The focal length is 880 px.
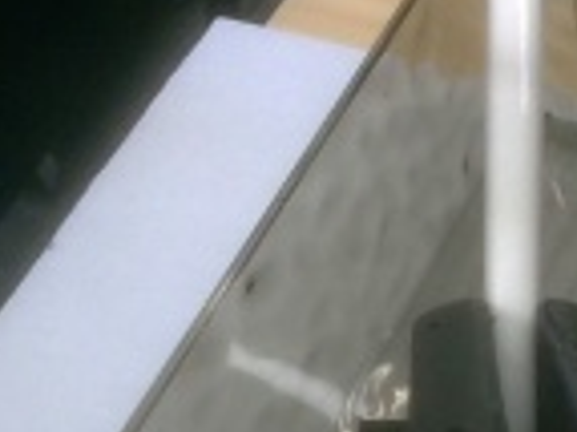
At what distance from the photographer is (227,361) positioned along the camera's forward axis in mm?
221

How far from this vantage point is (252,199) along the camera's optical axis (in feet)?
1.103

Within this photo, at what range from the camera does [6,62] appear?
4.305ft

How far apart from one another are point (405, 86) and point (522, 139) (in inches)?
6.30

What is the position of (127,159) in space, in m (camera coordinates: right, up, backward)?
(-0.064, 0.022, -0.378)

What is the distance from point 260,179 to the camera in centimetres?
33.9

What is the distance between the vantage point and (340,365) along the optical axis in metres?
0.261

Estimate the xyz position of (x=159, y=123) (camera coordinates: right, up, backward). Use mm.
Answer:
(-51, 37, -382)

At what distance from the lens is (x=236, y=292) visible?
0.216 meters

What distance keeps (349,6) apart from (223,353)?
0.225 metres

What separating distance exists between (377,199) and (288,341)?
4.8 cm

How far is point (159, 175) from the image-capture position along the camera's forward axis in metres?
0.365

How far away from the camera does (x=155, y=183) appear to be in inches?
14.30

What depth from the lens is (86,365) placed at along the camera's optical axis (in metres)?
0.325

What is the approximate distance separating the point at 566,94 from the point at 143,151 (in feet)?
0.580

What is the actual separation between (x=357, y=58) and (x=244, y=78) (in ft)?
0.163

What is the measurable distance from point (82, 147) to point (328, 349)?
1262 mm

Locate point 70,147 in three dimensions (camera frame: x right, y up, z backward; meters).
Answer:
(-0.327, 0.101, -1.446)
